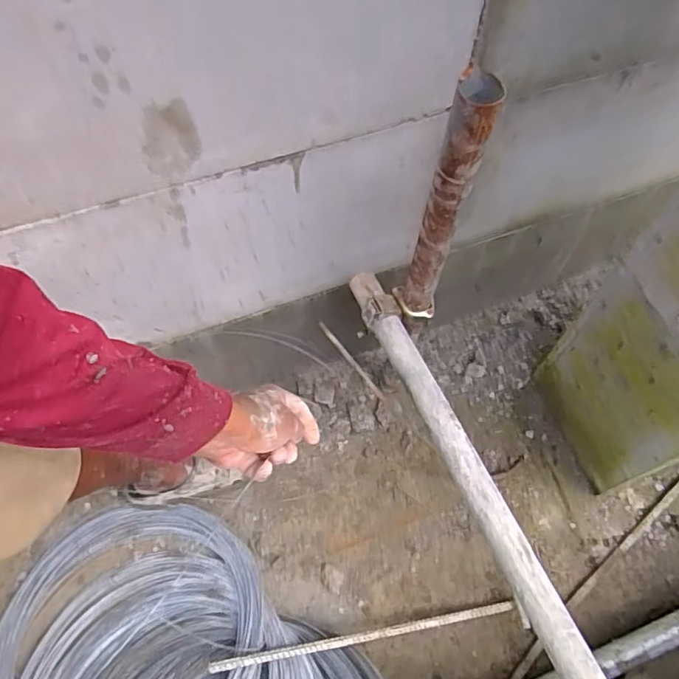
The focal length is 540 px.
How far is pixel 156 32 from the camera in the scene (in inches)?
21.17

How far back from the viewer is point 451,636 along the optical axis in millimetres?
1039

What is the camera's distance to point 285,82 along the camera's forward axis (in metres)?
0.636

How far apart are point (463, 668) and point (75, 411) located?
962mm

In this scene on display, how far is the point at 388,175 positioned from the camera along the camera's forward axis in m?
0.814

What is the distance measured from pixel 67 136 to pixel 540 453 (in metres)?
1.065

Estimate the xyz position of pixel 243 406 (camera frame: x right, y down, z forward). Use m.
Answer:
(-0.088, 0.061, 0.490)

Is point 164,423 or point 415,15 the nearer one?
point 164,423

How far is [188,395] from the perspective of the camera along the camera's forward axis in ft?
1.414

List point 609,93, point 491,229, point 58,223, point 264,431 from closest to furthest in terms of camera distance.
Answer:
point 264,431
point 58,223
point 609,93
point 491,229

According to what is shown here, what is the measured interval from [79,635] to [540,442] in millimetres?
1020

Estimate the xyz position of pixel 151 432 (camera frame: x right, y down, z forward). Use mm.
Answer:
(-147, 73, 419)

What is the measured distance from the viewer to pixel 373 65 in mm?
649

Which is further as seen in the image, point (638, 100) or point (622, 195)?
point (622, 195)

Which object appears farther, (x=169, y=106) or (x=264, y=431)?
(x=169, y=106)

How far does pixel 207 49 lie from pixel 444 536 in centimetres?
98.9

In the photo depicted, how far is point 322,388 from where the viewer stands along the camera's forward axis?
4.217 ft

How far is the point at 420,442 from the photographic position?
1.205m

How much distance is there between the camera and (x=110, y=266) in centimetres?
78.7

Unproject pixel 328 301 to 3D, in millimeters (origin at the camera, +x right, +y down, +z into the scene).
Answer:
(-22, -75, 1052)

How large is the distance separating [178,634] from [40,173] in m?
0.860

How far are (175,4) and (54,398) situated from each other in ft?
1.317

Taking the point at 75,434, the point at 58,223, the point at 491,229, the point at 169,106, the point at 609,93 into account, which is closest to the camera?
the point at 75,434
